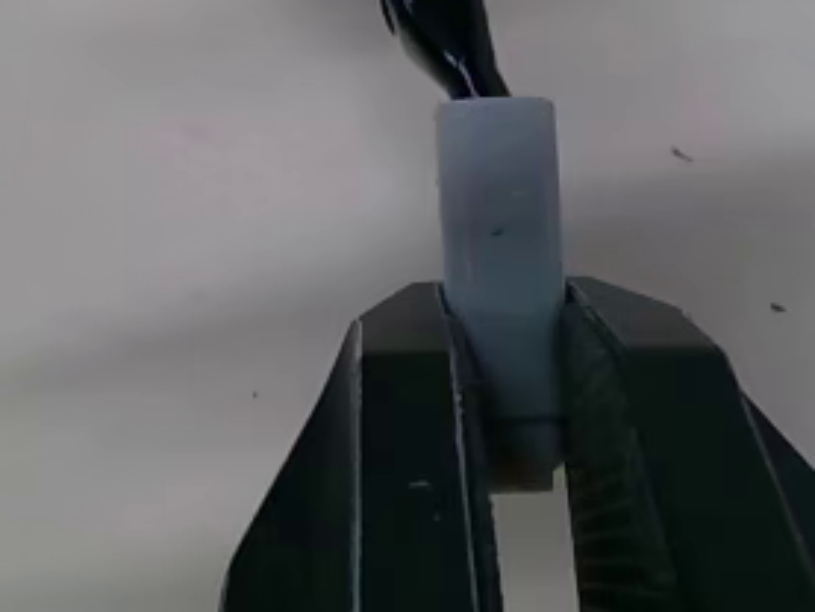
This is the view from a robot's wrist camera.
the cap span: 0.03 m
